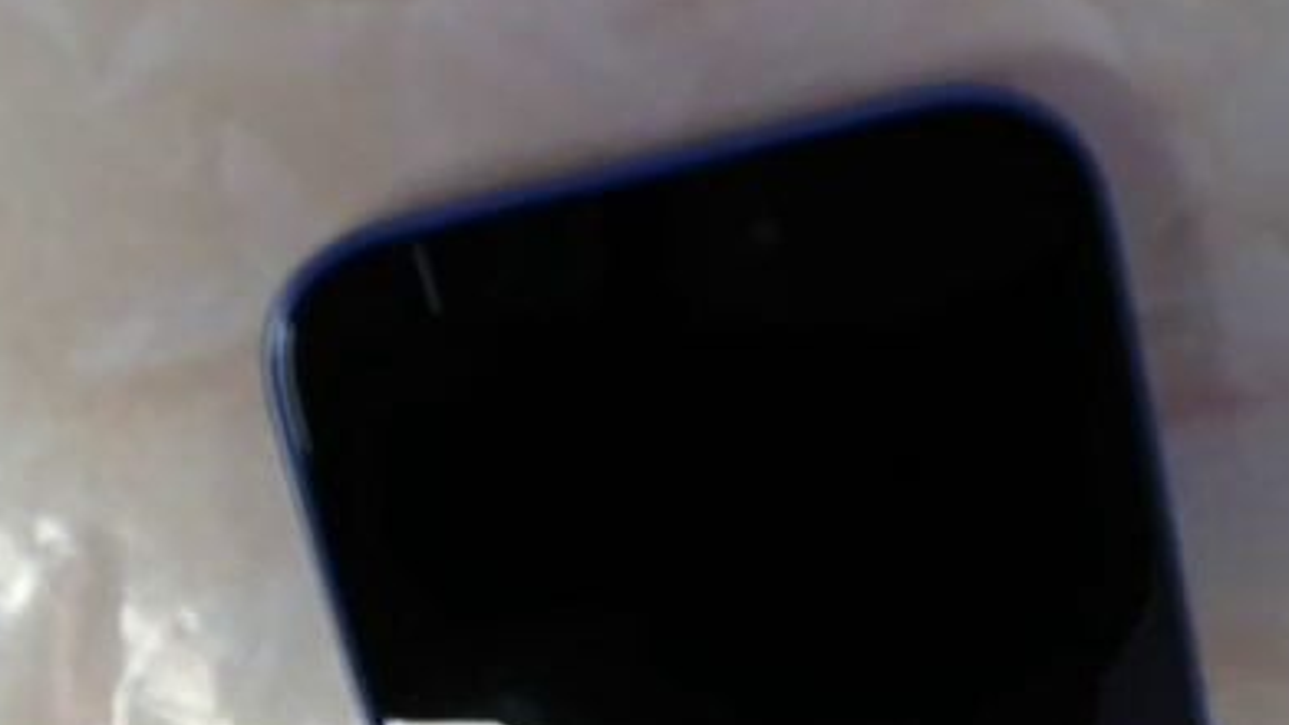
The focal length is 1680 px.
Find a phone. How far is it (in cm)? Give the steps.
Position in the image: (726, 469)
Endpoints: (348, 652), (1163, 493)
Apparent span = sqrt((1163 - 348)**2 + (652 - 493)**2) = 830 px
True span ~ 7.1 cm
Depth = focal length * true span / apparent span = 1680 * 7.1 / 830 = 14.4 cm
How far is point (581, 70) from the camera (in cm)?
14.4
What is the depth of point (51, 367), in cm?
14.6
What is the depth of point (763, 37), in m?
0.144
